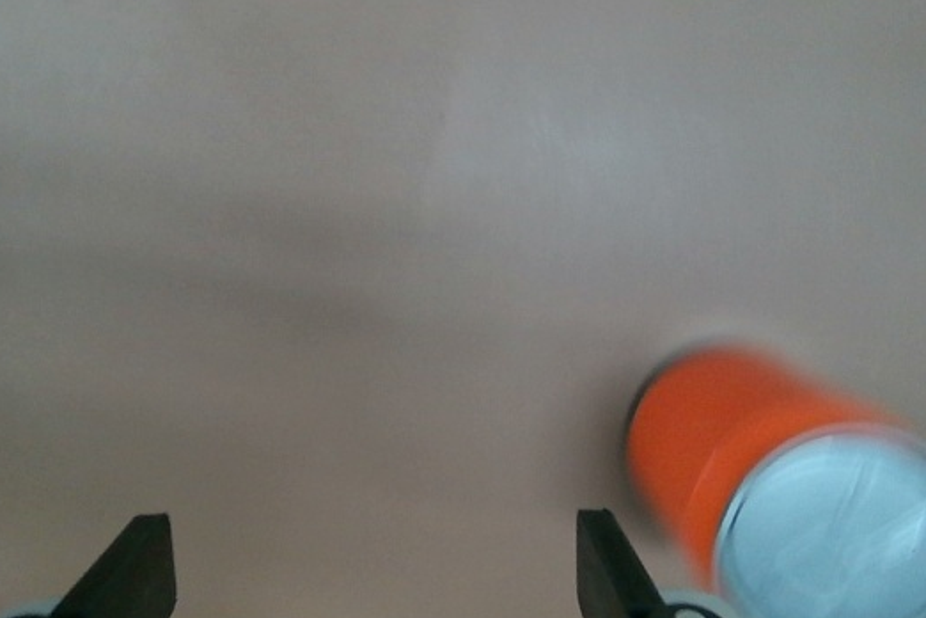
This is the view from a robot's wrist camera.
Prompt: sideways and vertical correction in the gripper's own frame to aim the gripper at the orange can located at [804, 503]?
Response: Right by 27.4 centimeters, down by 13.2 centimeters

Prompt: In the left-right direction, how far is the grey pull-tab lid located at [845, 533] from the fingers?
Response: Right by 30.3 centimeters

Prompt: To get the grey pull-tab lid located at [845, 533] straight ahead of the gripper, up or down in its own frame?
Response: Down

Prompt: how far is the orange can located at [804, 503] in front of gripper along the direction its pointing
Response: 28.3 centimeters

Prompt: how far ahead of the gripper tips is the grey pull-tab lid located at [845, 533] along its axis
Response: 28.1 centimeters

